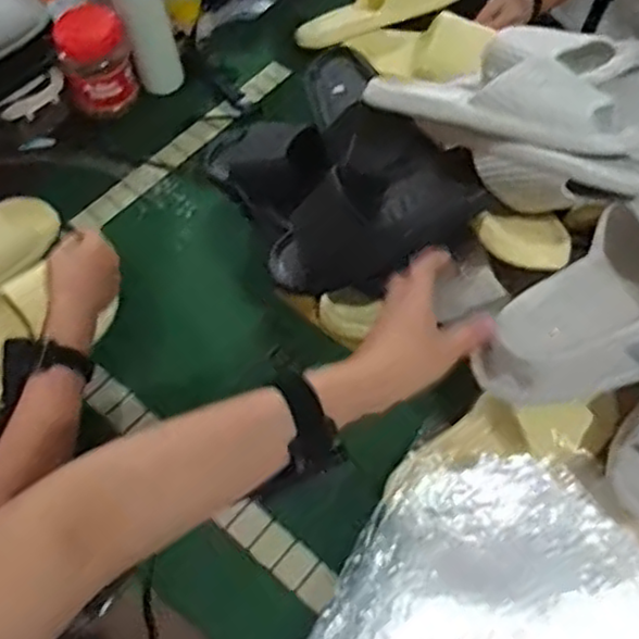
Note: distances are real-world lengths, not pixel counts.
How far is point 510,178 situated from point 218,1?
2.141 feet

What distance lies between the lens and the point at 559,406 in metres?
0.718

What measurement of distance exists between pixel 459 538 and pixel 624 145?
1.216 ft

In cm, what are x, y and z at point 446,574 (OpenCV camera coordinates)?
(10.7, 21.6, 65.0)

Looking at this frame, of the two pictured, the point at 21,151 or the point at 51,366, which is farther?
the point at 21,151

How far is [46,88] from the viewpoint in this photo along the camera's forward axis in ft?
3.077

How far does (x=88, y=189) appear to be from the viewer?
3.352ft

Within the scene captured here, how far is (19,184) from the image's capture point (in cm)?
99.5

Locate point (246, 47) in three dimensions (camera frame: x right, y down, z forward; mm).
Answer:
(-109, -405, 1090)

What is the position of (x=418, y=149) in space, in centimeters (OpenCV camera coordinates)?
(10.0, -17.1, 74.6)

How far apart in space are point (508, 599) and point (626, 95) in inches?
18.76

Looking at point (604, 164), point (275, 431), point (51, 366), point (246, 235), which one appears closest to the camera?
point (275, 431)

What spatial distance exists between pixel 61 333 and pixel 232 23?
590mm

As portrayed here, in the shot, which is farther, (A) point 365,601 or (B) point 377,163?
(B) point 377,163

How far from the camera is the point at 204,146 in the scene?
97.6cm

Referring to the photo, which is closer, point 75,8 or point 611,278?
point 611,278

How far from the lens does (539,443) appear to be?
2.344 feet

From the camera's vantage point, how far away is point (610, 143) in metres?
0.644

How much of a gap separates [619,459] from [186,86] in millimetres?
731

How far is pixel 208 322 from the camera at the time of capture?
908 millimetres

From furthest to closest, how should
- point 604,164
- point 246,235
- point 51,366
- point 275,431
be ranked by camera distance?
point 246,235 > point 51,366 > point 604,164 > point 275,431

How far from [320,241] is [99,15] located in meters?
0.454

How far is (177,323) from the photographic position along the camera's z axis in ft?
2.991
